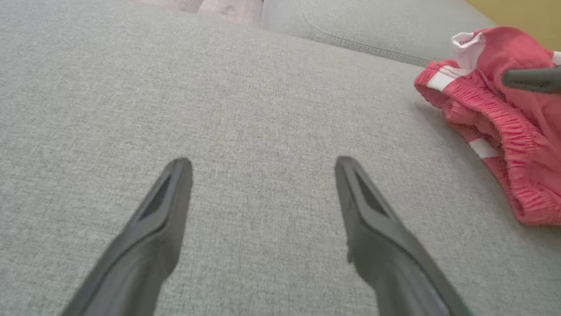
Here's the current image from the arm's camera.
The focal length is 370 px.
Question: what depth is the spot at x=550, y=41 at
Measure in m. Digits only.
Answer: 0.819

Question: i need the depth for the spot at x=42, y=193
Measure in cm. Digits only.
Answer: 16.7

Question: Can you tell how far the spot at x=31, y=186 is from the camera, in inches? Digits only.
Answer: 6.6

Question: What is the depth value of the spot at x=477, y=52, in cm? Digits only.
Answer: 25.8

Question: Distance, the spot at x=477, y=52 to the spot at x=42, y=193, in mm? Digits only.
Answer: 282

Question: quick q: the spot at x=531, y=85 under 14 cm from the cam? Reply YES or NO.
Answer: NO

